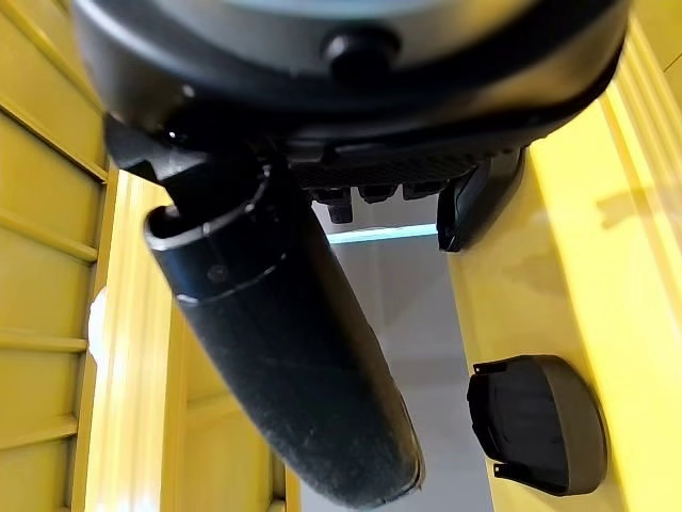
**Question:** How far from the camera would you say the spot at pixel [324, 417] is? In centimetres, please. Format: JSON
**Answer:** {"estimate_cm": 7.0}

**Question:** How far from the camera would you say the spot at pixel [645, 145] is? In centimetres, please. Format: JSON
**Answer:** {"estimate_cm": 24.2}

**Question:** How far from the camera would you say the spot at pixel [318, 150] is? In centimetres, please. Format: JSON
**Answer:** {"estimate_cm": 5.9}

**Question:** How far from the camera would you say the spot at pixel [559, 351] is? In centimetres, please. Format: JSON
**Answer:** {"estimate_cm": 34.3}

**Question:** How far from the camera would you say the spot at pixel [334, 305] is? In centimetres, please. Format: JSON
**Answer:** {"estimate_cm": 6.6}

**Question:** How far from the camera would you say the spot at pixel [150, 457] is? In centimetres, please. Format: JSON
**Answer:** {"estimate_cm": 21.4}

